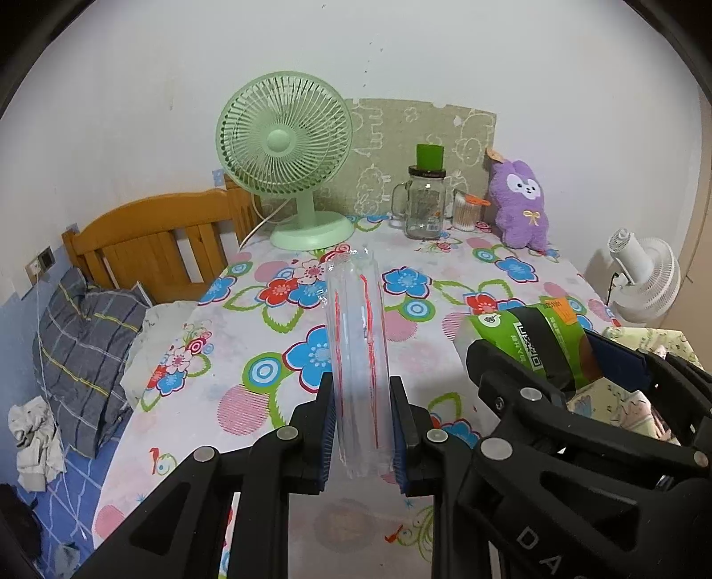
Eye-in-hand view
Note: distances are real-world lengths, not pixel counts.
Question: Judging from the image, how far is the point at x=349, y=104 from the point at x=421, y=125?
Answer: around 164 mm

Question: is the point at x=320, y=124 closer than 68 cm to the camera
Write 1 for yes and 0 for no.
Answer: 1

